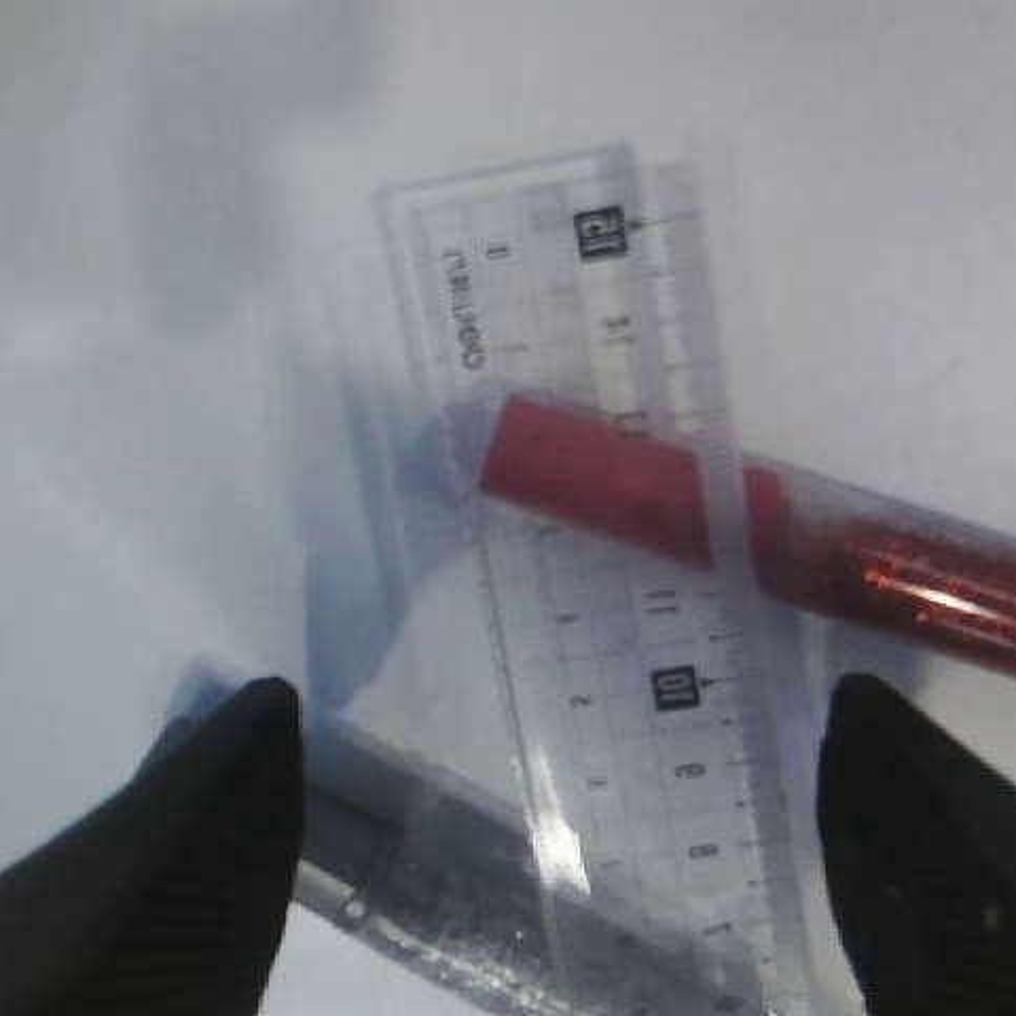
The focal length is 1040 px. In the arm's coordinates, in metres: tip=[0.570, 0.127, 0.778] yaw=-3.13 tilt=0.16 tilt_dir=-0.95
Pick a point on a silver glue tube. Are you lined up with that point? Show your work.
Silver glue tube: at (437, 900)
Going straight down, the gripper lands at: (563, 724)
Gap right in the picture ≈ -0.014 m
Gap up in the picture ≈ -0.023 m
Picture right, in the arm's axes = (cos(yaw), sin(yaw)) = (cos(-3.13), sin(-3.13)) = (-1.000, -0.012)
Picture up, in the arm's axes = (-sin(yaw), cos(yaw)) = (0.012, -1.000)
Move = gap right × picture right + gap up × picture up = -0.014 × (-1.000, -0.012) + (-0.023) × (0.012, -1.000) = (0.014, 0.023) m
Goal = tip + move = (0.570, 0.127) + (0.014, 0.023) = (0.584, 0.150) m
Distance to move = √(0.014² + 0.023²) = 0.027 m
Lined up (within 0.02 m)? 0.027 ≥ 0.02, so no
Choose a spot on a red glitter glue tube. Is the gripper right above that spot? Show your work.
Red glitter glue tube: at (879, 574)
Going straight down, the gripper lands at: (563, 724)
Gap right in the picture ≈ 0.035 m
Gap up in the picture ≈ 0.021 m
Picture right, in the arm's axes = (cos(yaw), sin(yaw)) = (cos(-3.13), sin(-3.13)) = (-1.000, -0.012)
Picture up, in the arm's axes = (-sin(yaw), cos(yaw)) = (0.012, -1.000)
Move = gap right × picture right + gap up × picture up = 0.035 × (-1.000, -0.012) + 0.021 × (0.012, -1.000) = (-0.035, -0.021) m
Goal = tip + move = (0.570, 0.127) + (-0.035, -0.021) = (0.535, 0.106) m
Distance to move = √((-0.035)² + (-0.021)²) = 0.041 m
Lined up (within 0.02 m)? 0.041 ≥ 0.02, so no
